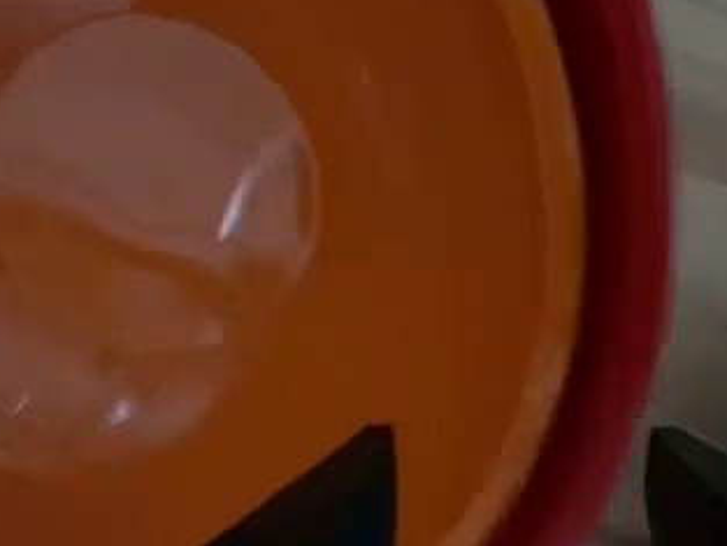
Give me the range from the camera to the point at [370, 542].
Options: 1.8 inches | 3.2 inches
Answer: 3.2 inches
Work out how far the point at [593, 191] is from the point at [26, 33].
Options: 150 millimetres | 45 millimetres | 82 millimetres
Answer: 150 millimetres
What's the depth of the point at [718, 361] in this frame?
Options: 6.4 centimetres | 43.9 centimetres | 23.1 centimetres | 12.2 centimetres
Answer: 23.1 centimetres
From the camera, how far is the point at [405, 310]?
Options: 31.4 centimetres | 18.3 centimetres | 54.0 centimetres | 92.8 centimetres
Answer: 18.3 centimetres
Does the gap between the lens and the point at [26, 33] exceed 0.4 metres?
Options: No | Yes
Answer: No
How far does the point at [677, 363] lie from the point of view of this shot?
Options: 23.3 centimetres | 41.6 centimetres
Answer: 23.3 centimetres
